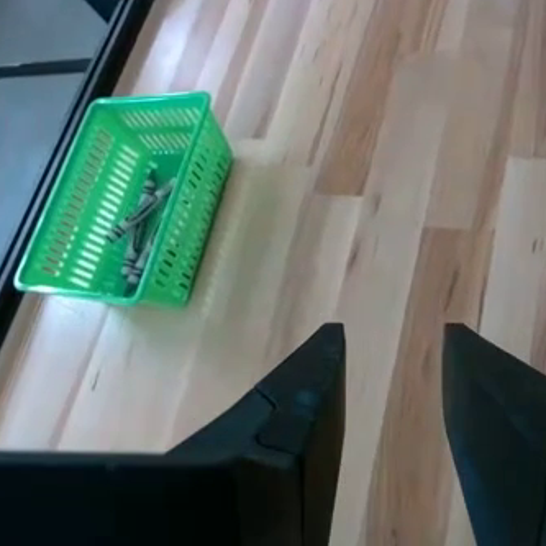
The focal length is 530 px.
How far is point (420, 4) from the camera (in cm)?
39.9
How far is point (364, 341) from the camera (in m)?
0.312
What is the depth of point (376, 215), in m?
0.341
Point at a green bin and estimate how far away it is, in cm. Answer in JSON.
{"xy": [143, 131], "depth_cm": 41.1}
